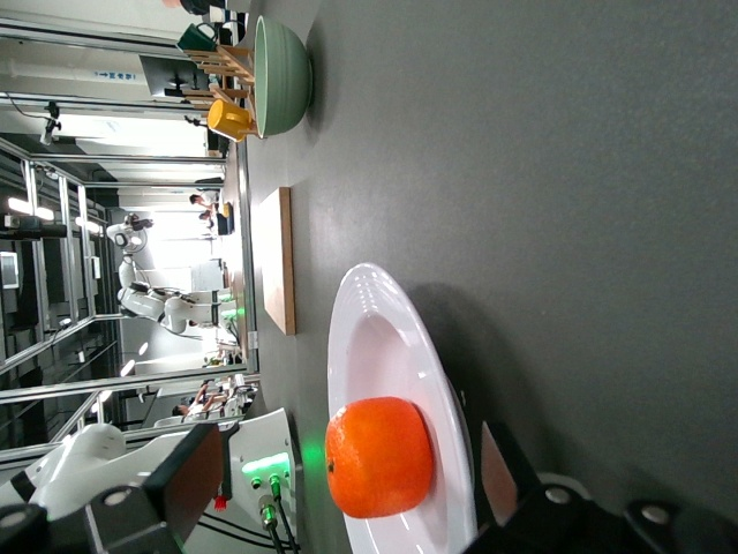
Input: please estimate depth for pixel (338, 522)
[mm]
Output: Approx. 529 mm
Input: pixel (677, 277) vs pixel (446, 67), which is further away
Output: Pixel (446, 67)
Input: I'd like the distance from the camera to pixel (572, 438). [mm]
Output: Approx. 162 mm
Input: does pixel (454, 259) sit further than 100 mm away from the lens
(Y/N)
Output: Y
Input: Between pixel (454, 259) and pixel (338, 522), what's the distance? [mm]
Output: Approx. 429 mm
